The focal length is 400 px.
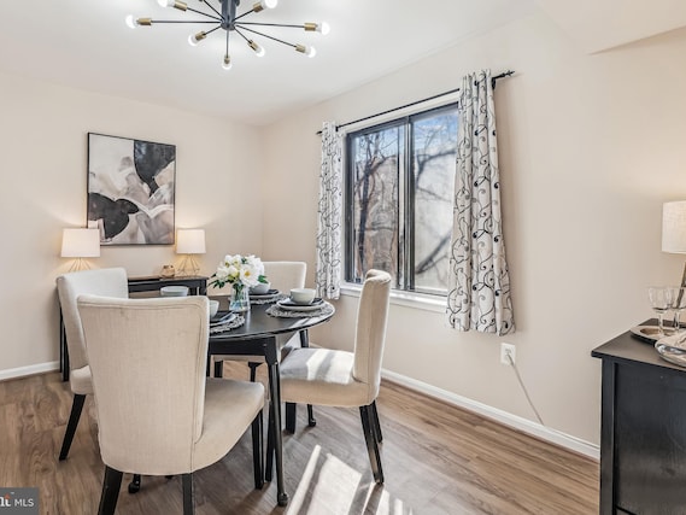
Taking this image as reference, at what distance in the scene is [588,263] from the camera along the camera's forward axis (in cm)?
209

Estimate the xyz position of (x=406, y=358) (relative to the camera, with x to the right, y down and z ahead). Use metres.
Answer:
(0.48, 0.77, 3.01)

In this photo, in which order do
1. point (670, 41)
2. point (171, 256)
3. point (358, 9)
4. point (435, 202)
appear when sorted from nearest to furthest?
1. point (670, 41)
2. point (358, 9)
3. point (435, 202)
4. point (171, 256)

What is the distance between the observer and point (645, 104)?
1.90m

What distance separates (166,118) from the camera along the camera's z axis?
3970mm

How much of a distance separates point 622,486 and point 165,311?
61.9 inches

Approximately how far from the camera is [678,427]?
1200 mm

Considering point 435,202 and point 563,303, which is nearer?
point 563,303

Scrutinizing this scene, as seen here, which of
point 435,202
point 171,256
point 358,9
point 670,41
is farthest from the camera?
point 171,256

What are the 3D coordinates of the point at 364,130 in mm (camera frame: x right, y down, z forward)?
(187, -1097, 3432)

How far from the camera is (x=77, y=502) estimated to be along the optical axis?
1.69 metres

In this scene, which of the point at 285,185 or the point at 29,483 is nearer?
the point at 29,483

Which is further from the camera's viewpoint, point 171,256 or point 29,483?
point 171,256

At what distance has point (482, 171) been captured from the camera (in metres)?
2.36

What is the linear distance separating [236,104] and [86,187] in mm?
1565

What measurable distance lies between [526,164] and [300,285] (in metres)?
1.72

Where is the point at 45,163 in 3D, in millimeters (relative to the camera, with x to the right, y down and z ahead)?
(-2516, -795, 3335)

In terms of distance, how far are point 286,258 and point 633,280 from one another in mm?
3106

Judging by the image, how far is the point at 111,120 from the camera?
143 inches

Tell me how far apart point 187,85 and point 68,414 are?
266 cm

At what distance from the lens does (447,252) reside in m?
2.83

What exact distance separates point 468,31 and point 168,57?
2078 mm

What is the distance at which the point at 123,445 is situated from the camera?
4.30 feet
